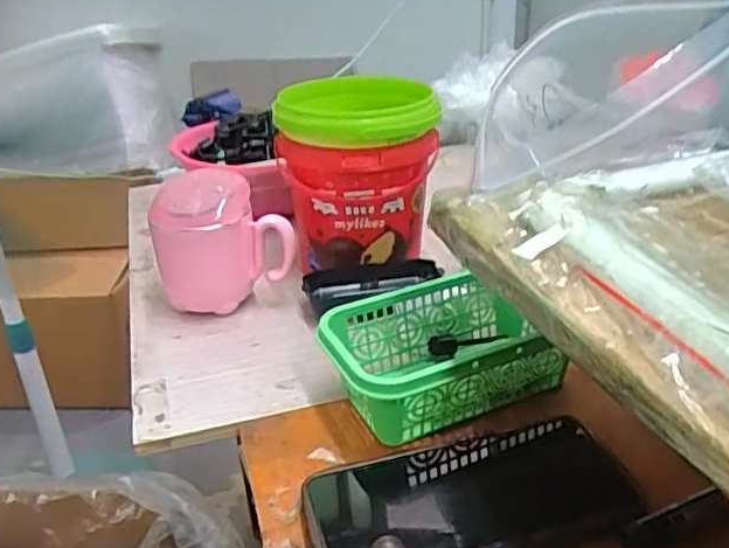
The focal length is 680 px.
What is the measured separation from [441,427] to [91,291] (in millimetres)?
1204

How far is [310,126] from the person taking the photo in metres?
0.521

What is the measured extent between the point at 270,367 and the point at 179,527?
0.906 ft

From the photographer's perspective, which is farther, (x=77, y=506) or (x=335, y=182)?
(x=77, y=506)

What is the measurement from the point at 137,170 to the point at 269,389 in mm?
1221

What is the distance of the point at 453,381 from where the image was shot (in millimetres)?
388

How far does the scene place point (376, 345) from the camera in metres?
0.458

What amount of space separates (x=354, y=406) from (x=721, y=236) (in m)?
0.236

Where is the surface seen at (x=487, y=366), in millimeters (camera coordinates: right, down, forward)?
(71, 53, 392)

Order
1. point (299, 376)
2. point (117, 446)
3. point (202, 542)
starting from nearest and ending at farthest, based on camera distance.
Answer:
point (299, 376) < point (202, 542) < point (117, 446)

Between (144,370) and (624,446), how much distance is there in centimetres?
32.6

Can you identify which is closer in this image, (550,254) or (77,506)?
(550,254)

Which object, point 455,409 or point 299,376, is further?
point 299,376

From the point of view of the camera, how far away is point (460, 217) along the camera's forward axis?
0.375 meters

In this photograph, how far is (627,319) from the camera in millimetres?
257

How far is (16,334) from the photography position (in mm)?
1106

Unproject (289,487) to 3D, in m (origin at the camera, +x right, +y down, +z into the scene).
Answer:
(-0.042, 0.118, 0.378)

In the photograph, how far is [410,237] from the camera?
56.8cm

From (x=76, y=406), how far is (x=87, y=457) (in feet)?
0.418

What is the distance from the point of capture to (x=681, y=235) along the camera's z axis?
318mm

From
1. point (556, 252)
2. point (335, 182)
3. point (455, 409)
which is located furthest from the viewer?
point (335, 182)

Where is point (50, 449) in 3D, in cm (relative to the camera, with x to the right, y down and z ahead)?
(-57.3, 32.0, 124.8)

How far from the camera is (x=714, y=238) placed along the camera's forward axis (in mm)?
320
